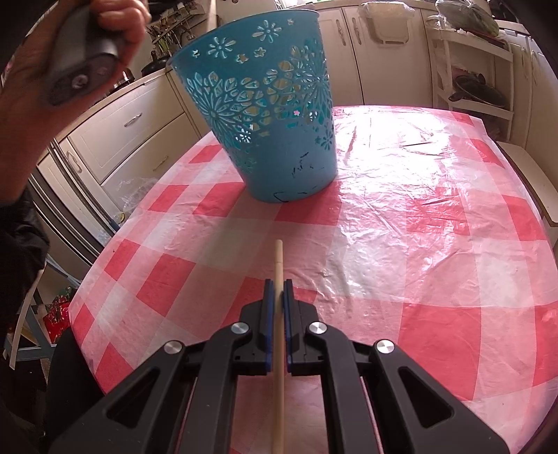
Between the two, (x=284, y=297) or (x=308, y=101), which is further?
(x=308, y=101)

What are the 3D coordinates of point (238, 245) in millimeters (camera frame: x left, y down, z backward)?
(35, 10, -181)

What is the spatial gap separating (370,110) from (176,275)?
361 millimetres

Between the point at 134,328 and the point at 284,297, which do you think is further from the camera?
the point at 134,328

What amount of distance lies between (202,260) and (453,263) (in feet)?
0.65

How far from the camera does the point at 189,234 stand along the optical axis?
21.1 centimetres

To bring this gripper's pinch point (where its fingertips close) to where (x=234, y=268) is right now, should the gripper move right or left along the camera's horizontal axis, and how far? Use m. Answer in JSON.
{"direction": "left", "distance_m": 0.036}

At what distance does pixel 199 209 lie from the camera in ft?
0.78

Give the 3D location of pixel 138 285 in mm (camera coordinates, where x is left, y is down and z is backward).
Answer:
(146, 54, -183)

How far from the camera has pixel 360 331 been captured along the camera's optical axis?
105mm

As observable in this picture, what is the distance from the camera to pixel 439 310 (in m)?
0.09

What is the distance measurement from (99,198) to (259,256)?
1092 mm

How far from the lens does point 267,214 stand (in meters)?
0.20

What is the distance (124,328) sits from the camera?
15.0 cm

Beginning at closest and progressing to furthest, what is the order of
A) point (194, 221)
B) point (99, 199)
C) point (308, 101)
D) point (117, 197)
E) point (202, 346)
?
point (202, 346)
point (308, 101)
point (194, 221)
point (99, 199)
point (117, 197)

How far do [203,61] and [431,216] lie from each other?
0.20 meters

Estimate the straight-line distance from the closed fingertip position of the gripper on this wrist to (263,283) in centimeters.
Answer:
2.3

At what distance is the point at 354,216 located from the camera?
16.3 centimetres

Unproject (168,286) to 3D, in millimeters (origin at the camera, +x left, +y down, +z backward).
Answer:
(100, 47, -171)

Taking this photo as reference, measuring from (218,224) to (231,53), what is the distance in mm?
156

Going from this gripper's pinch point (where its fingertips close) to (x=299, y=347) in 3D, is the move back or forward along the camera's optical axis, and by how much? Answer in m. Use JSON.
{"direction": "back", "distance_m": 0.058}

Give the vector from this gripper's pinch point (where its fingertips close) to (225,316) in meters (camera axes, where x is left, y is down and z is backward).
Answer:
(0.038, 0.021, -0.009)

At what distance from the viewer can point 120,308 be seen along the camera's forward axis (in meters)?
0.17

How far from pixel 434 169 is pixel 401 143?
61 mm

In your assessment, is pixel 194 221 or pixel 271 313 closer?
pixel 271 313

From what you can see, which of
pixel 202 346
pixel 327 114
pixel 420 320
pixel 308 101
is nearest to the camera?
pixel 202 346

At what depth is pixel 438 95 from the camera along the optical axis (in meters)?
0.61
